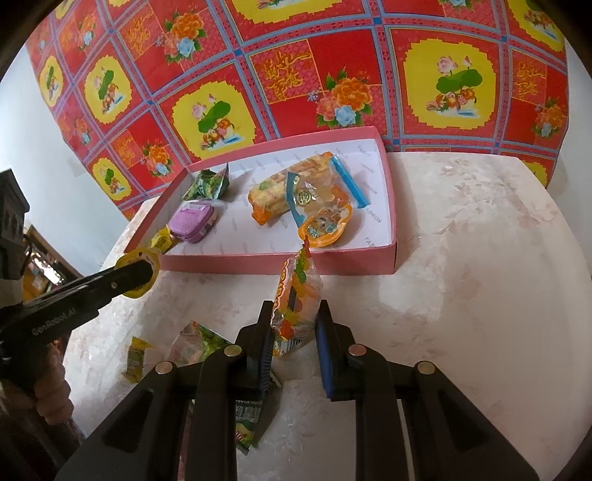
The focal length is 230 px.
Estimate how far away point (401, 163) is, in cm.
21.7
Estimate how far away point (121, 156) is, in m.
0.29
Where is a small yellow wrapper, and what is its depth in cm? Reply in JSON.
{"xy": [135, 359], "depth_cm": 13.6}
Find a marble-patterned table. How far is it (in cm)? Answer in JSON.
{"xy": [481, 296], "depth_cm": 11.0}
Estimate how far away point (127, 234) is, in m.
0.31
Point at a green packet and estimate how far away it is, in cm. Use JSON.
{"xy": [195, 344], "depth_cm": 12.9}
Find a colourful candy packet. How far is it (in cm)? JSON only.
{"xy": [296, 292], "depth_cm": 9.8}
